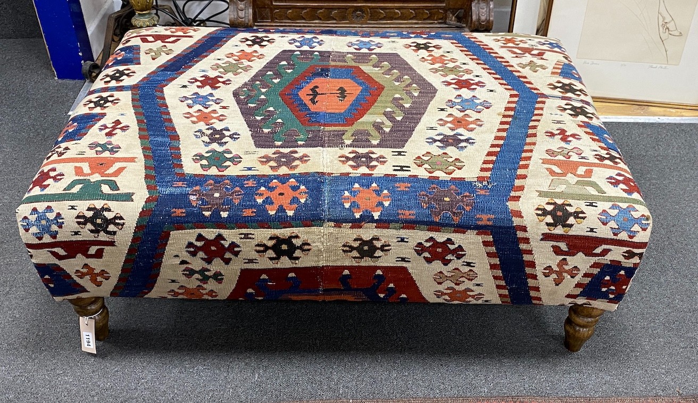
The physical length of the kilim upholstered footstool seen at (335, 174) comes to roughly 116cm.
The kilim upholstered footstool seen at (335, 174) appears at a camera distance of 188cm.
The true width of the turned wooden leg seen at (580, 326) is 6cm.
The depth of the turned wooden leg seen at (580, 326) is 199cm.
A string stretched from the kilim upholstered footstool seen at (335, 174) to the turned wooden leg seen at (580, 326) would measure 59cm.
